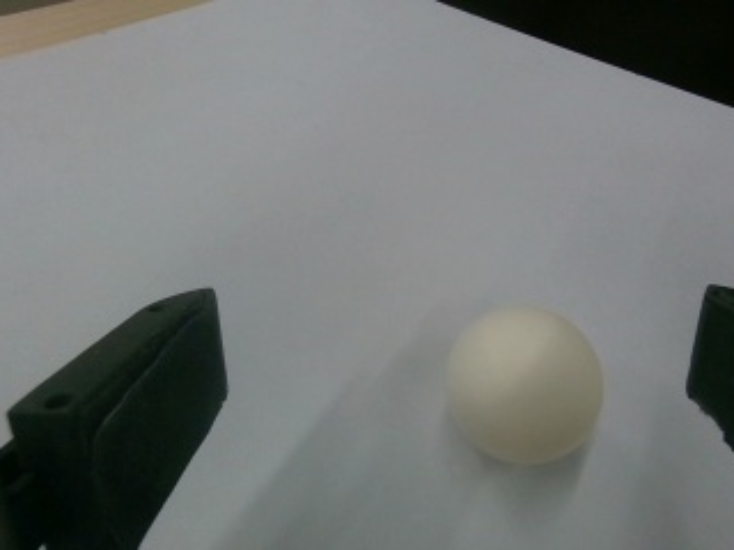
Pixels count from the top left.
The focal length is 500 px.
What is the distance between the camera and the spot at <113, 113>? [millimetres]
It's 238 millimetres away.
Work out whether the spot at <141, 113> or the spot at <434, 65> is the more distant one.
Probably the spot at <434, 65>.
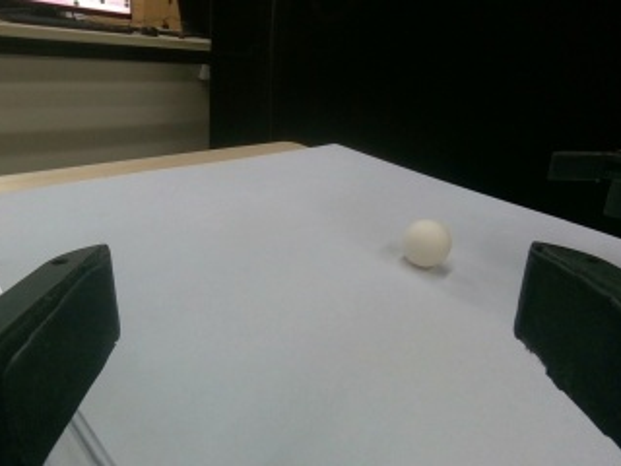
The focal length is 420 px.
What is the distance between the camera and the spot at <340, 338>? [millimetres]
It's 265 millimetres away.
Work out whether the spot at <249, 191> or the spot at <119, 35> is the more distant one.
Probably the spot at <119, 35>.
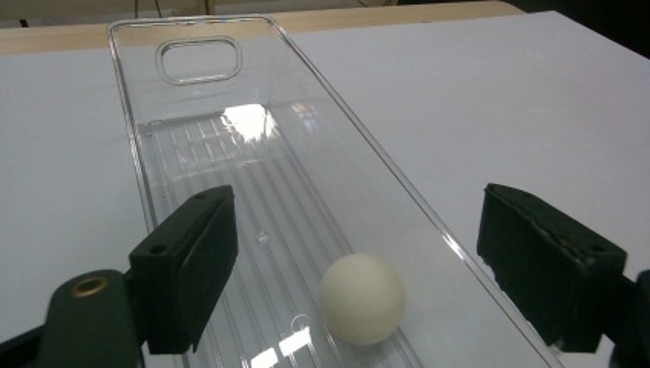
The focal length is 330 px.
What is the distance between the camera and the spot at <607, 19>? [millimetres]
It's 816 millimetres away.
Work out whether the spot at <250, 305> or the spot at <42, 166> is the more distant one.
Probably the spot at <42, 166>.
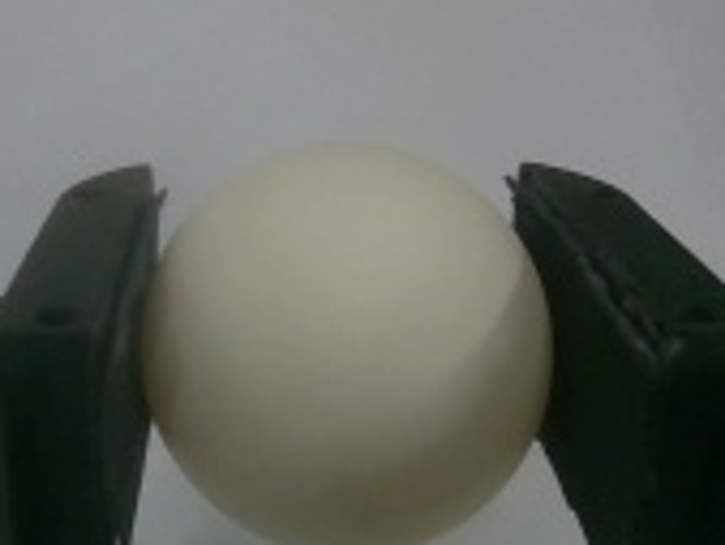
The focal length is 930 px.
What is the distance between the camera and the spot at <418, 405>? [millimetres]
It's 70 millimetres away.
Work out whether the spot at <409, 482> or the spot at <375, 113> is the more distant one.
Probably the spot at <375, 113>.
